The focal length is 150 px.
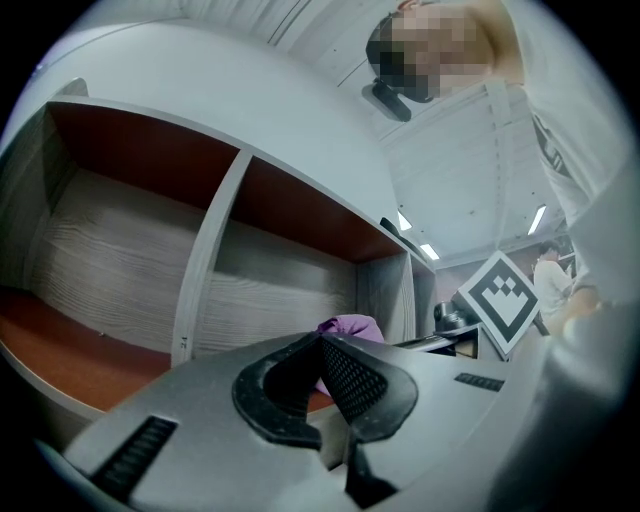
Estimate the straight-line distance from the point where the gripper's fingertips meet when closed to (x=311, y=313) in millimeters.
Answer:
167

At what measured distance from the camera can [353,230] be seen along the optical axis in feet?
0.74

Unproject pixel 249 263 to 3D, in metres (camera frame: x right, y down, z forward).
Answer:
(-0.109, 0.012, 0.220)

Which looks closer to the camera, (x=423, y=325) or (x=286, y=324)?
(x=286, y=324)

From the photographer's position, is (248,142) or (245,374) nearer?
(245,374)

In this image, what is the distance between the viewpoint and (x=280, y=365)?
2.52 inches

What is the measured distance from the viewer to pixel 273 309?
22.6cm

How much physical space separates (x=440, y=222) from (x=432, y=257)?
129.5cm

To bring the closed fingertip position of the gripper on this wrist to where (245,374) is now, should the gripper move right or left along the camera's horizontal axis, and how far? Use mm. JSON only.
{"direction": "left", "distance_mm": 39}

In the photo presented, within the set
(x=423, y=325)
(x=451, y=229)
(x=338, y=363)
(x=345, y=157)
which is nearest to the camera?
(x=338, y=363)

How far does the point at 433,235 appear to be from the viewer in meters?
3.18

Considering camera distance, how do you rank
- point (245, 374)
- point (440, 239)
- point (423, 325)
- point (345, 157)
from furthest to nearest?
point (440, 239)
point (345, 157)
point (423, 325)
point (245, 374)

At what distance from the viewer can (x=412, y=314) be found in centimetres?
24.3

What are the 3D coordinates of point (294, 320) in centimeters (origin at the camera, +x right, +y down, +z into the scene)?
(-4.4, 11.0, 24.3)

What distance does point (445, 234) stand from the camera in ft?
9.99

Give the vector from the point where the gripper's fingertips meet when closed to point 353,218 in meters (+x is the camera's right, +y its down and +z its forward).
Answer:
(0.036, -0.103, 0.086)

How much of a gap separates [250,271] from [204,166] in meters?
0.15

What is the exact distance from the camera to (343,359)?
77 millimetres

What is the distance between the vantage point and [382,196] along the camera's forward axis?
24.80 inches

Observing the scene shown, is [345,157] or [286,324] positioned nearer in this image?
[286,324]

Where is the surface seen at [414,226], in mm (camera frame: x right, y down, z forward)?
(2050, -642, 2953)

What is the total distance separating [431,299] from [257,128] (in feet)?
2.31

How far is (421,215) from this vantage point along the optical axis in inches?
101.98

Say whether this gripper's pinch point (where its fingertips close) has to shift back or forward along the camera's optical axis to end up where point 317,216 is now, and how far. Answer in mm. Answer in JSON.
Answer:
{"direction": "forward", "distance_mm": 89}

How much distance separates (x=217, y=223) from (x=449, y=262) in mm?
5662

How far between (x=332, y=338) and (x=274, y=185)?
15.4 centimetres

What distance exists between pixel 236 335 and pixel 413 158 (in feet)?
7.74
